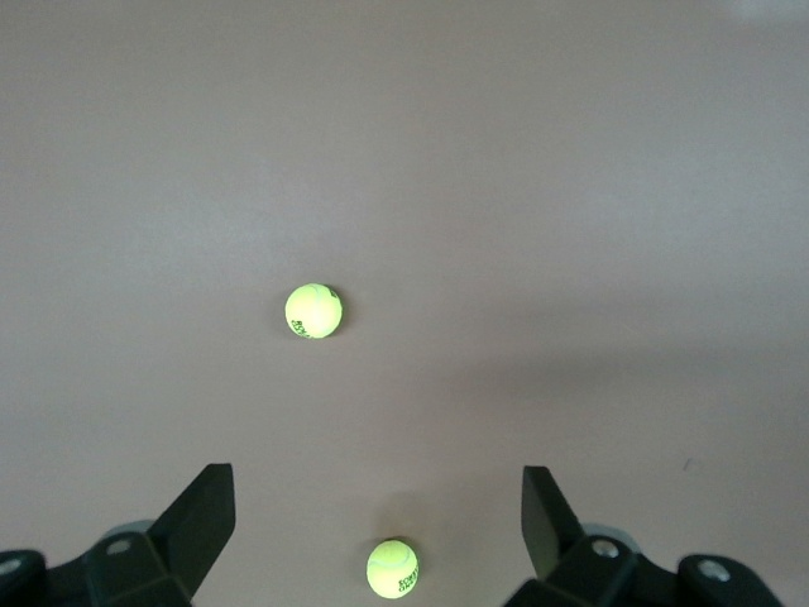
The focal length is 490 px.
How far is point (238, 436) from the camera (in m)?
0.658
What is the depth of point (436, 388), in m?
0.654
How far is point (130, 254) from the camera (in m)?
0.631
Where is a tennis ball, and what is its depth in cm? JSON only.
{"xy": [392, 572], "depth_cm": 61.9}
